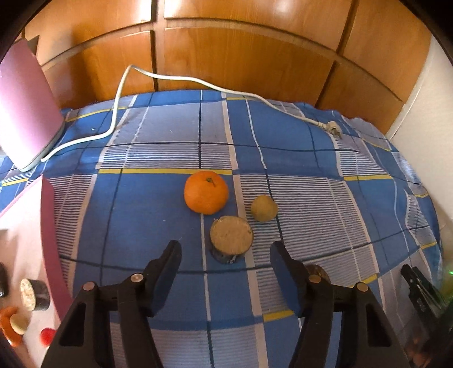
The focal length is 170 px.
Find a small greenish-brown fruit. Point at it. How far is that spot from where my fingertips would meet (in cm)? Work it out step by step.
Where the fingertips would meet: pixel (224, 242), depth ≈ 13.1 cm
Small greenish-brown fruit: pixel (264, 208), depth ≈ 15.3 cm
Ahead = object depth − fingertip depth = 15.3 − 13.1 = 2.2 cm
Right of the fingertips ≈ 3.5 cm
Down from the fingertips ≈ -2.5 cm
Total distance = √(ahead² + right² + down²) = √(2.2² + 3.5² + (-2.5)²) = 4.8 cm
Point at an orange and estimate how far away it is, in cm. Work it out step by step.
Pixel: (206, 192)
Edge pixels: (183, 191), (228, 193)
Apparent size = √((228 − 183)² + (193 − 191)²) = 45 px
Physical size ≈ 4.0 cm
Distance from the camera = focal length × physical size / apparent size = 170 × 4.0 / 45 = 15.1 cm
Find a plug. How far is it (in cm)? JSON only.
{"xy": [332, 126], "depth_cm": 26.1}
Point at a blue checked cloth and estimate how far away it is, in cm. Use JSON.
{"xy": [141, 212], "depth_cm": 15.3}
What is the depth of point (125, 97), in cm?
26.1
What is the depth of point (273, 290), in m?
0.13
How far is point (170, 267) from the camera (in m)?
0.08
